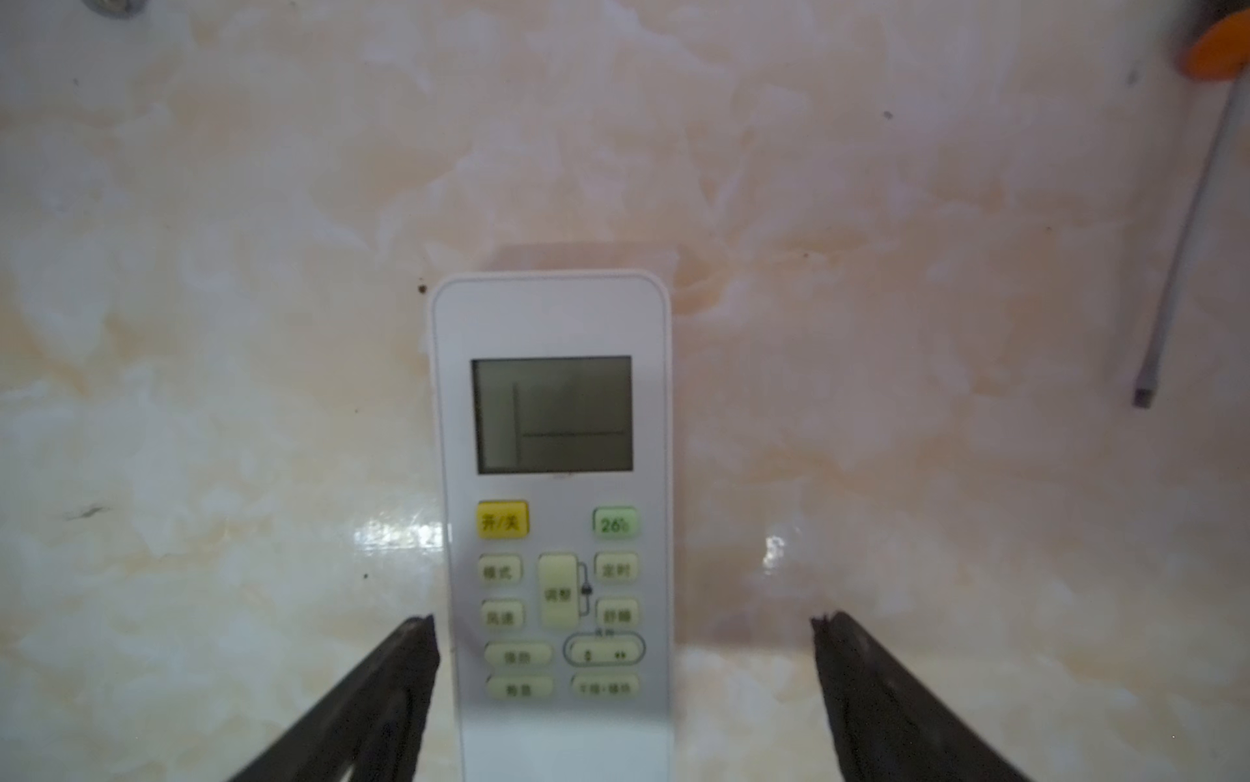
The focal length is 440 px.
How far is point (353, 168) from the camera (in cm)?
10.9
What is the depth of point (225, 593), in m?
0.121
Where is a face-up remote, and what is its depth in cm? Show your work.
Location: (551, 406)
Edges: (445, 529), (671, 526)
Size in pixels = √((671 − 445)² + (529 − 526)²) = 226 px
Actual size ≈ 5.3 cm
Depth = focal length × actual size ÷ size in pixels = 440 × 5.3 ÷ 226 = 10.3 cm
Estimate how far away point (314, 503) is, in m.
0.118
